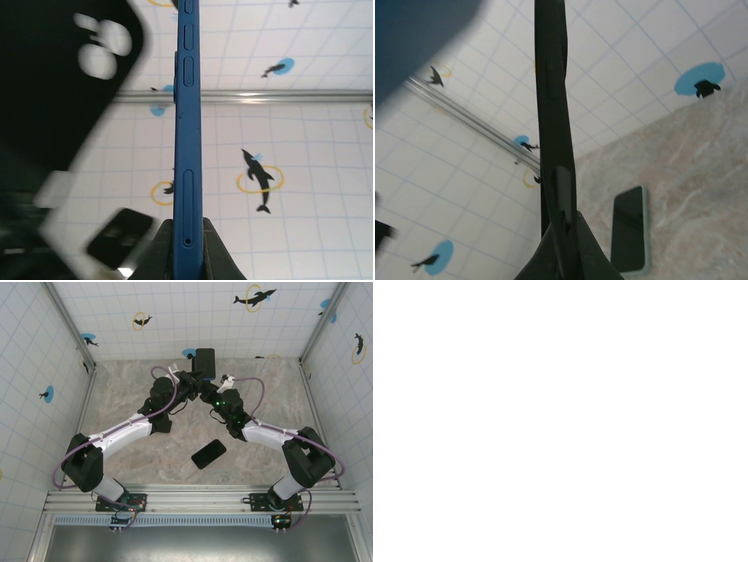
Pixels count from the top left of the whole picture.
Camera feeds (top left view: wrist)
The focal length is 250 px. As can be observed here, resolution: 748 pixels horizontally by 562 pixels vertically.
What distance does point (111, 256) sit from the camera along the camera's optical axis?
0.148 m

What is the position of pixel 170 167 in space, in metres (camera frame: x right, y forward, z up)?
(-0.046, 0.707, -0.078)

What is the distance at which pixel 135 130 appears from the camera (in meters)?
0.743

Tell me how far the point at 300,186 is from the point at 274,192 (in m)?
0.077

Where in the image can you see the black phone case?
[44, 75]

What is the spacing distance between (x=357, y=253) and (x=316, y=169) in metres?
0.236

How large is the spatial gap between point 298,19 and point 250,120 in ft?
1.019

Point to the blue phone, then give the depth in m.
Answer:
(188, 119), 0.079 m

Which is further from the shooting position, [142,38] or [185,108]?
[142,38]

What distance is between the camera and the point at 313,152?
28.85 inches

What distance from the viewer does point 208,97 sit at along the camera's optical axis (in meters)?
0.758

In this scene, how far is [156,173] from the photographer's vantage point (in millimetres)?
700

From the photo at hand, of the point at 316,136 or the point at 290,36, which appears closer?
the point at 290,36

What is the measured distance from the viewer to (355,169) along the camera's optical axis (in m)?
0.719

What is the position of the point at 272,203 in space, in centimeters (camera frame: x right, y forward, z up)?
(23.6, 68.0, -17.4)

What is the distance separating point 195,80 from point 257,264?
663 millimetres

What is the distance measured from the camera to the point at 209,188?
2.263 ft

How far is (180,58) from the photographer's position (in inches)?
3.45

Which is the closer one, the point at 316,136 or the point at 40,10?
the point at 40,10
